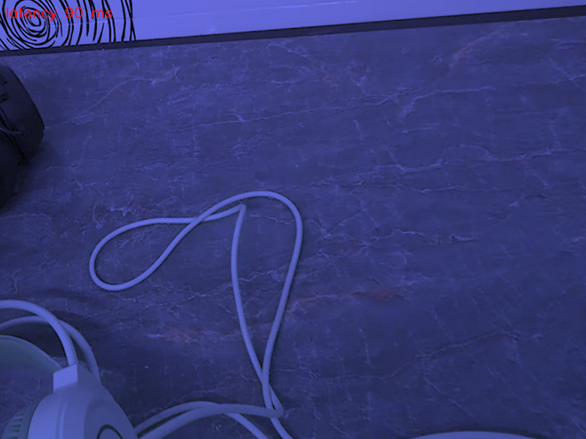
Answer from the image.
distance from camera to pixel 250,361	0.339 m.
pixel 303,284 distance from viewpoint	0.370 m.
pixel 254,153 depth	0.444 m.
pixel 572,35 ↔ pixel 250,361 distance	0.373 m.
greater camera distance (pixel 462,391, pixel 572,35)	Pixel 572,35.
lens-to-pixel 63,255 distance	0.392 m.
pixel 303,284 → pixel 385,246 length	0.063 m.
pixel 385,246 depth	0.386 m.
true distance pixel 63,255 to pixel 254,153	0.185 m.
